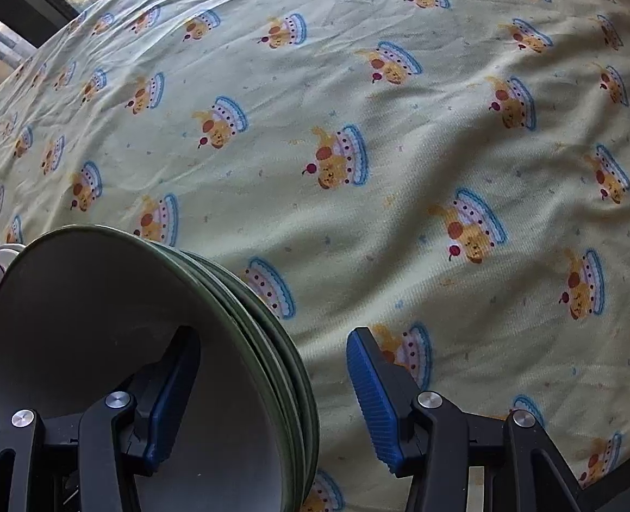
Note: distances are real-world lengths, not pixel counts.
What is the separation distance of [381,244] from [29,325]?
0.165 meters

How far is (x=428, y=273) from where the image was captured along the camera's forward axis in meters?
0.159

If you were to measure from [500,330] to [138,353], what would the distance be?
0.169 meters

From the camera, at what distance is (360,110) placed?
0.597 feet

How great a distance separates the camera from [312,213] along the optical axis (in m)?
0.177

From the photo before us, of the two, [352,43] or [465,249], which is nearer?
[465,249]

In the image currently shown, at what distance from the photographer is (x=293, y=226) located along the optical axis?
17.7 centimetres

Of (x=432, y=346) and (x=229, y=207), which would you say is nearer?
(x=432, y=346)

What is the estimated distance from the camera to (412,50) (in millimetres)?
184

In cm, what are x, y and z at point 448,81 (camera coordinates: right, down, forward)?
(8.6, -10.6, 17.6)

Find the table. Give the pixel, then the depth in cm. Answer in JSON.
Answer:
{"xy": [411, 106], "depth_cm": 17.6}

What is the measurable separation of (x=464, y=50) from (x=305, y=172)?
5.55 inches

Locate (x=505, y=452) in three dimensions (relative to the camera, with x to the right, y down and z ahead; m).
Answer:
(0.050, 0.049, 0.064)

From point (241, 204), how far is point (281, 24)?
14.6 centimetres

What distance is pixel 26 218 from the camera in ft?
0.728

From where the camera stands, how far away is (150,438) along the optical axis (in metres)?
0.065

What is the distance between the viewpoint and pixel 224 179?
190mm

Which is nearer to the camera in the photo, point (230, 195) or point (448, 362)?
point (448, 362)
